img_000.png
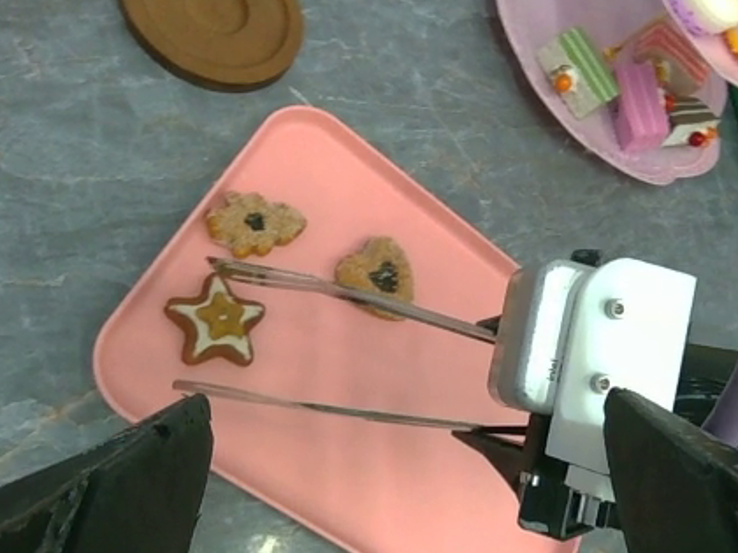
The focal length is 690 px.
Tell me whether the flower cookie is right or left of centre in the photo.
left
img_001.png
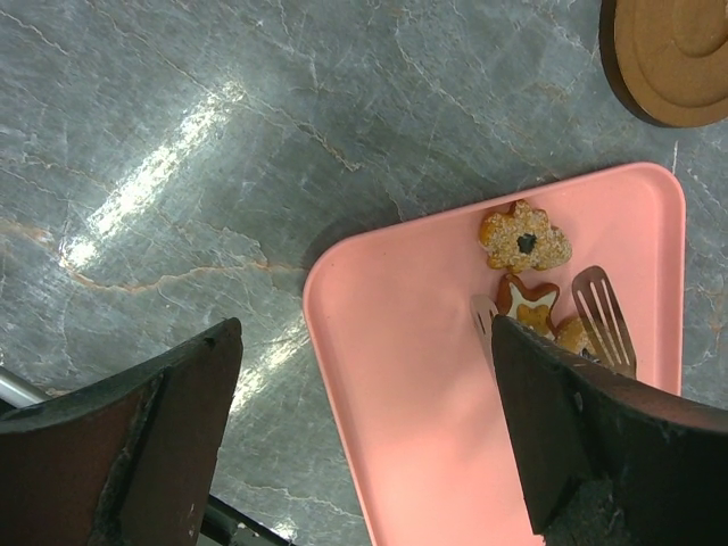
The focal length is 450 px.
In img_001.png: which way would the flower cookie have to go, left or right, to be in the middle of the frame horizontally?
left
